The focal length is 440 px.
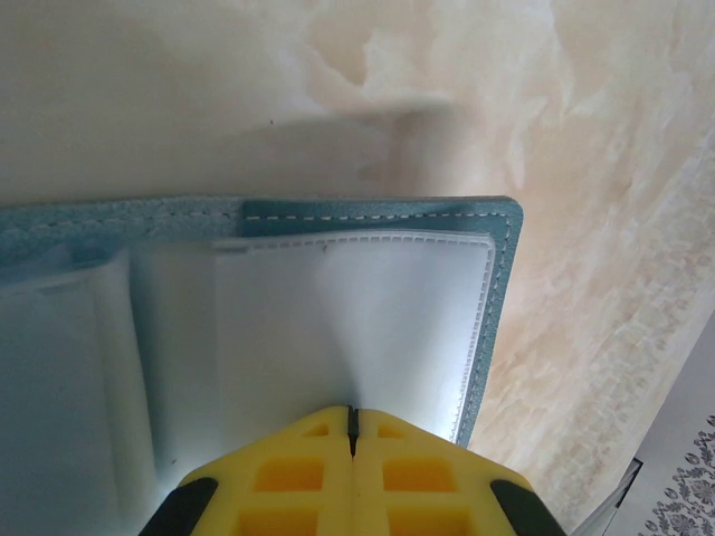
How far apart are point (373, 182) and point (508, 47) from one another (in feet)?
0.158

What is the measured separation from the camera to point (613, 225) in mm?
190

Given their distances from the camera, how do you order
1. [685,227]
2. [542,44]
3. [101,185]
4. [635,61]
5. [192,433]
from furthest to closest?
[685,227] > [635,61] > [542,44] > [192,433] > [101,185]

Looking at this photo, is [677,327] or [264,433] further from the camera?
[677,327]

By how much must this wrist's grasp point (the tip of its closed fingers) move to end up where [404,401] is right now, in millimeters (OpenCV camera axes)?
(14, 0, 23)

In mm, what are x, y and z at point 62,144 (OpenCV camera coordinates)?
(-38, -17, 58)

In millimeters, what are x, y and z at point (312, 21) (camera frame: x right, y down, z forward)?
(-6, -41, 72)

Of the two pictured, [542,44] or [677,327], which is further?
[677,327]

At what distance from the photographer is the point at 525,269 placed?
0.155 meters

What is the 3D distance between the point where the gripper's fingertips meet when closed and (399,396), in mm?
24

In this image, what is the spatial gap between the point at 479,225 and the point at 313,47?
0.052 meters

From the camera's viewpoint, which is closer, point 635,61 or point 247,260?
point 247,260

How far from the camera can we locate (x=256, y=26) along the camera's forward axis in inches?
2.64

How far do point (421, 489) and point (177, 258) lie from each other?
0.055 meters

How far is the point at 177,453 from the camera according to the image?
8.3 centimetres

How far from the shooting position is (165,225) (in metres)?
0.066

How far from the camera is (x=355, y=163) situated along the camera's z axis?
9.0cm

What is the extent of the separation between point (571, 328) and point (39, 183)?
0.704 feet

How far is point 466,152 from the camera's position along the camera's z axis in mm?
110

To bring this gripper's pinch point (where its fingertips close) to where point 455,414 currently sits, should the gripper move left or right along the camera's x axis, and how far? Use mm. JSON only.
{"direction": "right", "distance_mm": 31}

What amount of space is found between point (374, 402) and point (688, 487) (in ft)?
2.131

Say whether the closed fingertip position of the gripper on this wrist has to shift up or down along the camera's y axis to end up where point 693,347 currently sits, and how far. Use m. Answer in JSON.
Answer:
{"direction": "down", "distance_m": 0.049}

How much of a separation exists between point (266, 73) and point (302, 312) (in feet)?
0.143

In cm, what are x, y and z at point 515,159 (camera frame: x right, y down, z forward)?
(4.7, -3.2, 12.4)

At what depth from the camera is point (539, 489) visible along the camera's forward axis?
296mm

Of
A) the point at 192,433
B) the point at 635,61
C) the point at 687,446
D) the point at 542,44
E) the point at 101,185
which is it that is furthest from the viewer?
the point at 687,446

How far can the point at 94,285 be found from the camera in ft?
0.195
